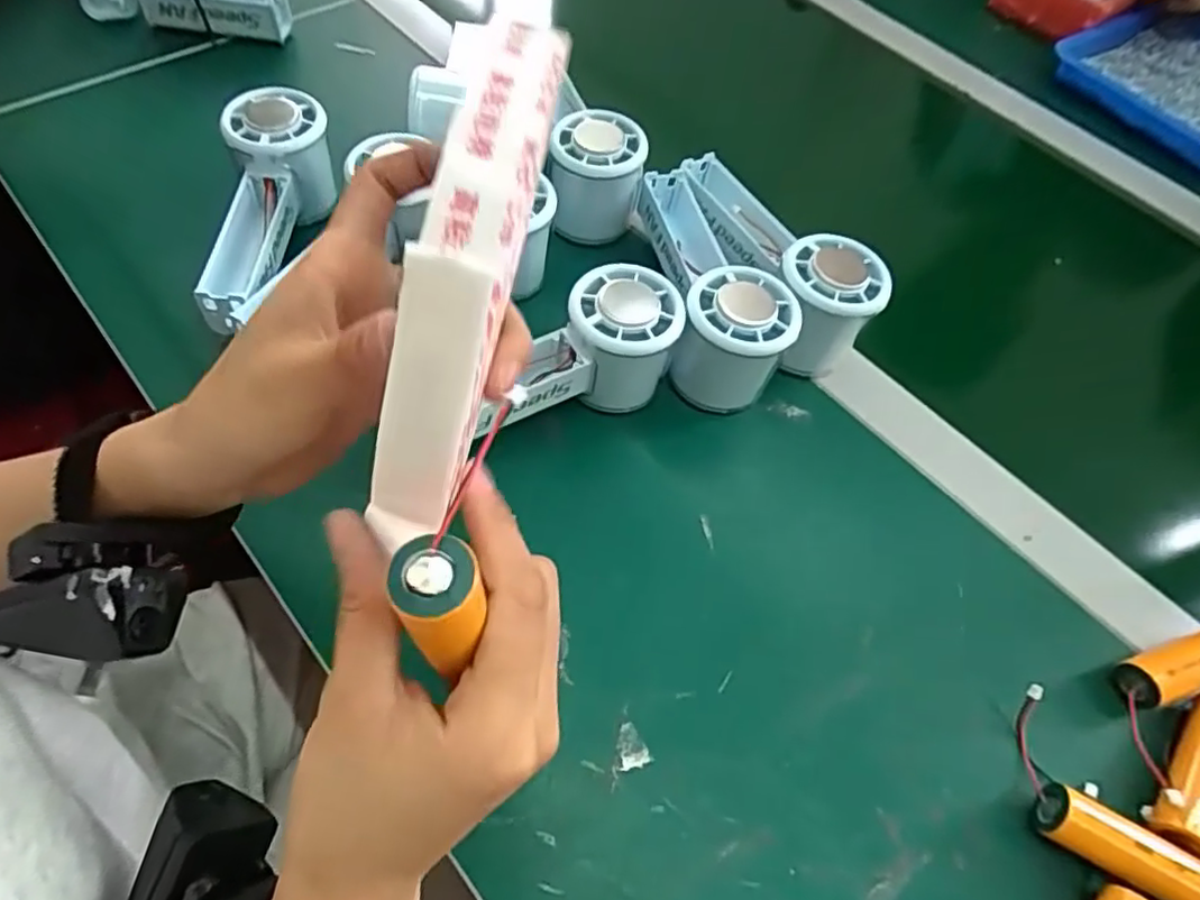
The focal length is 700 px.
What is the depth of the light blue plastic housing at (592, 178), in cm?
43.2
